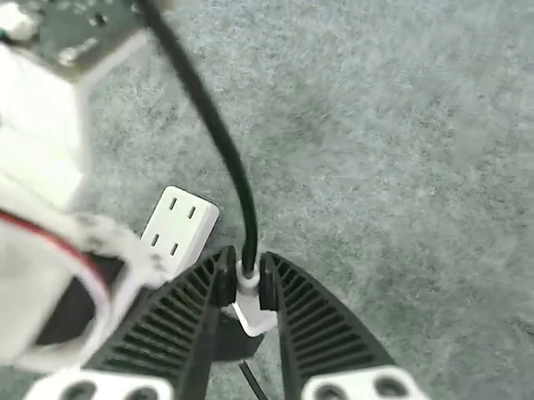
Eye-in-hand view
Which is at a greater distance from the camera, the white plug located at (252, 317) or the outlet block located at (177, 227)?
the outlet block
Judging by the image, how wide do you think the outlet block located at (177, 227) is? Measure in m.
approx. 0.035 m
